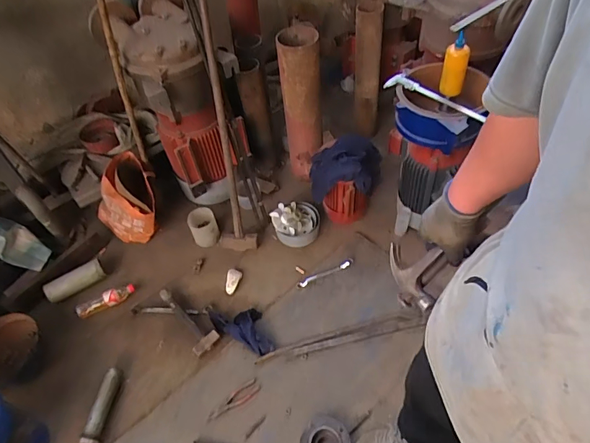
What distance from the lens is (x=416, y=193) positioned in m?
1.632

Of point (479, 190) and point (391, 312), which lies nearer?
point (479, 190)

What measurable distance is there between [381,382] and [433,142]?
0.799 metres

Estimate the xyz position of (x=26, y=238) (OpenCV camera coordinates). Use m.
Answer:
(-1.085, 0.069, 1.704)

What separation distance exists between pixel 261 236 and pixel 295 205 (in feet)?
0.636

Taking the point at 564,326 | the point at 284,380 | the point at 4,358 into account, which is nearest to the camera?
the point at 564,326

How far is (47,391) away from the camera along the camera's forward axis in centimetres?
144.0

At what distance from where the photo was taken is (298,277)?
167.2cm

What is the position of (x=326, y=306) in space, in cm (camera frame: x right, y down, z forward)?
(11.8, 31.6, 155.9)

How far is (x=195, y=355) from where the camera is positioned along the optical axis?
1.482 metres

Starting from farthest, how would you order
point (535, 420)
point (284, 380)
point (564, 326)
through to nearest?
point (284, 380)
point (535, 420)
point (564, 326)

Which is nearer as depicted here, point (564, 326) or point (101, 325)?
point (564, 326)

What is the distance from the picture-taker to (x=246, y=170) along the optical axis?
1780mm

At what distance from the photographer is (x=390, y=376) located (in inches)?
54.10

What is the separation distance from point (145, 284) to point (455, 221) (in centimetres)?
135.0

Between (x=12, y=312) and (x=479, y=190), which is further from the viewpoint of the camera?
(x=12, y=312)

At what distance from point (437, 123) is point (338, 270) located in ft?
2.161

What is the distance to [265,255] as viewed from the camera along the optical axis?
1708 mm

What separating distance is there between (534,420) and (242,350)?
1212mm

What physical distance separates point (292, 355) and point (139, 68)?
110.8 cm

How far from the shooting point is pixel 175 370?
1.479 metres

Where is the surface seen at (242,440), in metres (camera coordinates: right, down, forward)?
(-0.164, 0.676, 1.299)

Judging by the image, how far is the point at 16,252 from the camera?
167.0cm
